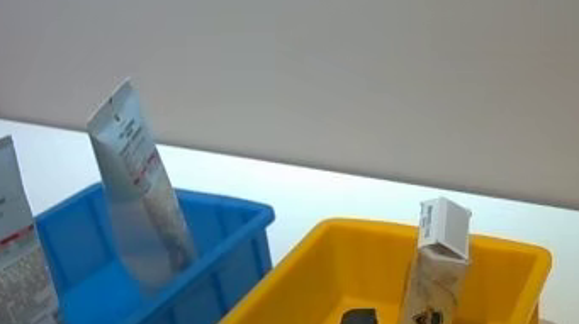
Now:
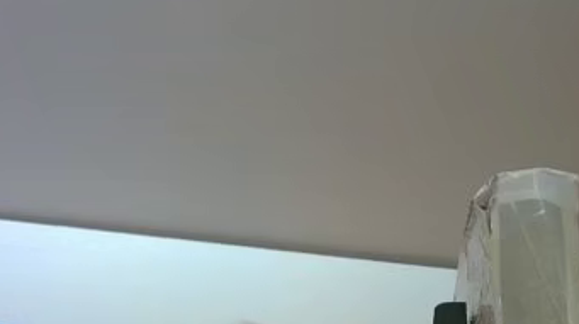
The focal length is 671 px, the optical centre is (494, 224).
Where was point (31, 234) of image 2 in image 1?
[279, 168]
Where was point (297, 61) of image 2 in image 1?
[497, 17]
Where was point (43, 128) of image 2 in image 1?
[297, 80]
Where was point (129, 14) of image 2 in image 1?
out of view
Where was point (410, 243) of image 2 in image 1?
out of view
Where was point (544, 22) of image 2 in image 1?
out of view
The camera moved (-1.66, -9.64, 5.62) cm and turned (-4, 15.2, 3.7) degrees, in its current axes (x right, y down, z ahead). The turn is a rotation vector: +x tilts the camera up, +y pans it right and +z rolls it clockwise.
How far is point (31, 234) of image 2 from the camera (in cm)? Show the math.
Same point in image 1: (279, 168)
Lens distortion: too large to triangulate
Depth ≈ 57.2 cm
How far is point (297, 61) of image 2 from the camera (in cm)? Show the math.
Same point in image 1: (497, 17)
Lens distortion: small
With the camera's turn undone = (497, 17) rotated by (4, -15.2, -3.7) degrees = (297, -39)
Parallax in y = -39 − 61 = -100 px
Pixels from centre = -39 − 224 = -263 px
Depth = (focal length × move down − pixels from centre × move ahead) / parallax = (671 × (-9.64) − (-263) × 5.62) / (-100) = (-6468.44 − (-1478.06)) / (-100) = -4990.38 / (-100) = 49.9 cm
